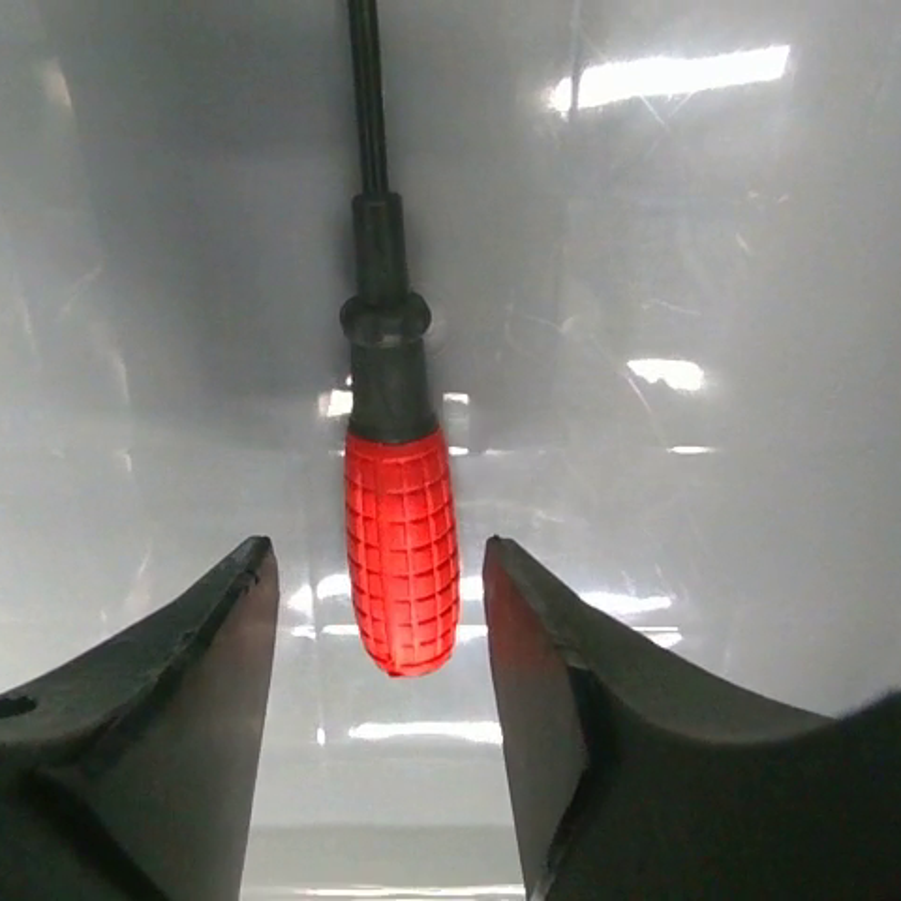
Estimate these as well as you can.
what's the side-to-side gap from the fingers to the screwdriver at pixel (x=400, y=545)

right: 3 mm

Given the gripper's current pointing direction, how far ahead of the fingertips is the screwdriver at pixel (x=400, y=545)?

approx. 7 mm

